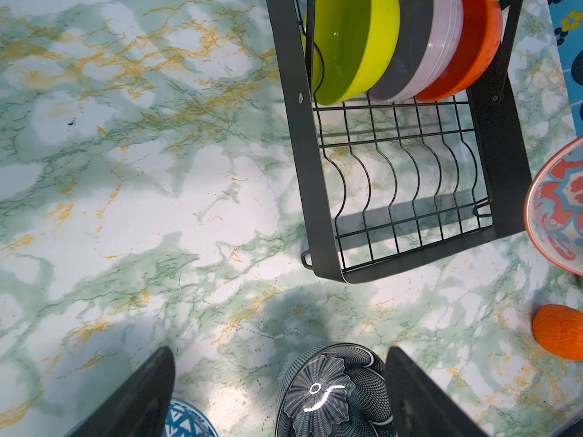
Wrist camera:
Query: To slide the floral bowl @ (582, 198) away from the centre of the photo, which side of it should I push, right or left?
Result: left
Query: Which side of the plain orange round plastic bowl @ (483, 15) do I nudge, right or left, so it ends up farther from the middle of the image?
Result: left
